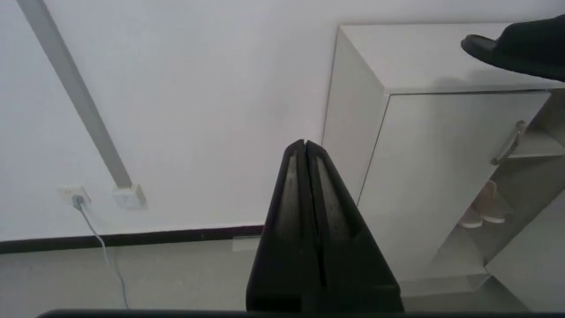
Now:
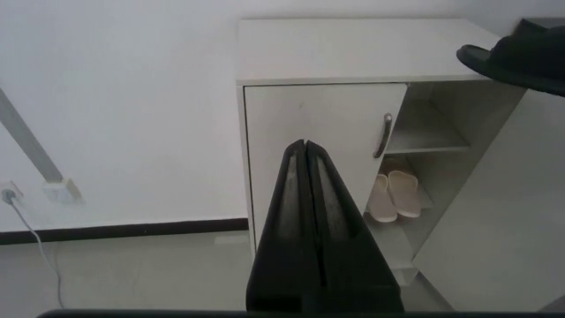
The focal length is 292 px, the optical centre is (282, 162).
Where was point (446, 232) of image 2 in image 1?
[533, 239]
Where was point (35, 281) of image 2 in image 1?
[101, 285]
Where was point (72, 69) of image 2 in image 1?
[163, 75]
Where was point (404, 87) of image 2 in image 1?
[547, 94]
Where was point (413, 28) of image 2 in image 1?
hidden
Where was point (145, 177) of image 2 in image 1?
[213, 182]
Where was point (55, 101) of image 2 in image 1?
[140, 107]
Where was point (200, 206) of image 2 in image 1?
[262, 210]
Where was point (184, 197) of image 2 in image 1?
[248, 202]
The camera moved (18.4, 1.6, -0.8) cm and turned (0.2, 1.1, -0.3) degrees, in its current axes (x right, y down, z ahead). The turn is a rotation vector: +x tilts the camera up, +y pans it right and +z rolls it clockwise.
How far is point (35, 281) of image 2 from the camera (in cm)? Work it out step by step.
Match in image 1: (101, 285)
Lens distortion: small
Without the rotation = (101, 285) rotated by (-0.2, -1.1, 0.3) degrees = (92, 287)
Parallax in x = 92 − 35 = 57 px
Pixels from centre = 92 − 282 = -190 px
Depth = (focal length × move right − pixels from centre × move ahead) ÷ parallax = (292 × 18.4 − (-190) × (-0.8)) ÷ 57 = (5372.8 − 152) ÷ 57 = 5220.8 ÷ 57 = 91.6 cm
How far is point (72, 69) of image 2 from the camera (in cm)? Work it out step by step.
Match in image 1: (163, 75)
Lens distortion: small
Without the rotation = (163, 75) rotated by (-0.2, -1.1, 0.3) degrees = (157, 75)
Parallax in x = 157 − 72 = 85 px
Pixels from centre = 157 − 282 = -125 px
Depth = (focal length × move right − pixels from centre × move ahead) ÷ parallax = (292 × 18.4 − (-125) × (-0.8)) ÷ 85 = (5372.8 − 100) ÷ 85 = 5272.8 ÷ 85 = 62.0 cm
